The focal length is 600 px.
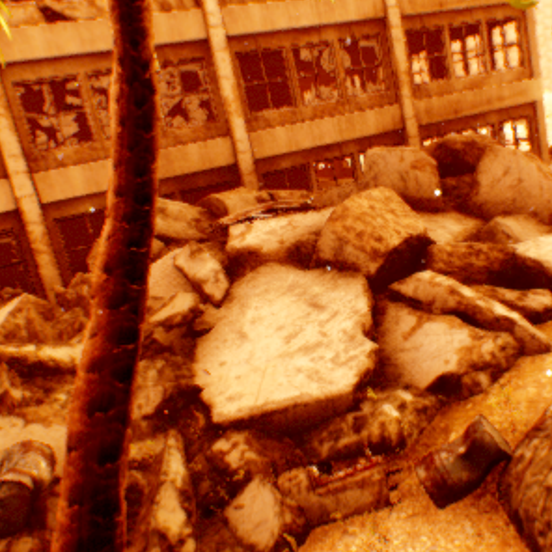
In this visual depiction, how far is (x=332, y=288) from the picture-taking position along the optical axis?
954 cm

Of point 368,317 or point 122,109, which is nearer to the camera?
point 122,109

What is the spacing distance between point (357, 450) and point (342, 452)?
0.60 feet

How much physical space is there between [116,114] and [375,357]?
17.4 ft

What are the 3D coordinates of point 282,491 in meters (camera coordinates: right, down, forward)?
(0.10, 2.31, 6.48)

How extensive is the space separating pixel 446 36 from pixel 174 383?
44.6 feet

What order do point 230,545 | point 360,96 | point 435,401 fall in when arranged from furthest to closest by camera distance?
point 360,96 > point 435,401 > point 230,545

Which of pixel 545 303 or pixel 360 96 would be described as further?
pixel 360 96

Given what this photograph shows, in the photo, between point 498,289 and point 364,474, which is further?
point 498,289

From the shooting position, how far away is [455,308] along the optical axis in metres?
8.38

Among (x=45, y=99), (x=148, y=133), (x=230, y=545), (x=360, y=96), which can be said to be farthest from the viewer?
(x=45, y=99)

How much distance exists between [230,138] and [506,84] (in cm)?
893

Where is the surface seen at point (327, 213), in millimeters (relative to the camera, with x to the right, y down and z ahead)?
(1025, -1193, 11275)

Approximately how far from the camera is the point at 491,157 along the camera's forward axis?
38.7 feet

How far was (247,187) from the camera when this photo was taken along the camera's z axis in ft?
50.0

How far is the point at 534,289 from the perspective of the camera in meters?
8.56

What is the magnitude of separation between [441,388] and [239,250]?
193 inches

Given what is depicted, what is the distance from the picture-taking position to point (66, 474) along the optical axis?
3.07 metres

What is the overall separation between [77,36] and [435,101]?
375 inches

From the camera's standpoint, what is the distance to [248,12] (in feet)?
48.3

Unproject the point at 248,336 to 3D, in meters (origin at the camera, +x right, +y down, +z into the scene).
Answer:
(-0.36, 0.91, 9.12)

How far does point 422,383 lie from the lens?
770 centimetres

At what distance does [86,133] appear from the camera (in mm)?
21123
